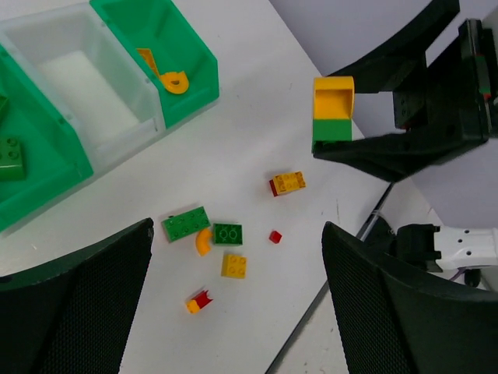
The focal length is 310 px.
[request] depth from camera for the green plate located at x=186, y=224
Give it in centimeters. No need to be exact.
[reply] It's about 42 cm away.
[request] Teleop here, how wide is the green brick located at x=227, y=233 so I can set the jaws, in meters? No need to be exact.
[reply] Something like 0.03 m.
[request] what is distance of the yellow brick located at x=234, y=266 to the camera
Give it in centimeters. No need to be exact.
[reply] Around 46 cm.
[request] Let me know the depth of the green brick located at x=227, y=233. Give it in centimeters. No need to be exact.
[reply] 47 cm.
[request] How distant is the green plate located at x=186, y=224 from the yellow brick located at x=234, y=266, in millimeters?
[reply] approx 98 mm
